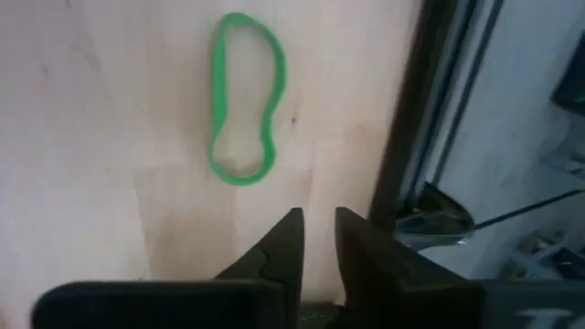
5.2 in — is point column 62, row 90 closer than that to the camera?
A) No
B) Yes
B
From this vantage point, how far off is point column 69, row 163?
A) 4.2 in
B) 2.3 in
A
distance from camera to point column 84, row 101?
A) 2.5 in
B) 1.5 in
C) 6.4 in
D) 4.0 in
D
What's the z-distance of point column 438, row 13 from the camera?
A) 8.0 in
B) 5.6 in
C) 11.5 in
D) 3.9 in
B
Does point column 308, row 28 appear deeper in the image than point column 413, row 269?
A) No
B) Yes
B
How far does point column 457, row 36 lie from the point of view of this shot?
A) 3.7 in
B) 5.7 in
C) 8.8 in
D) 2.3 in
B
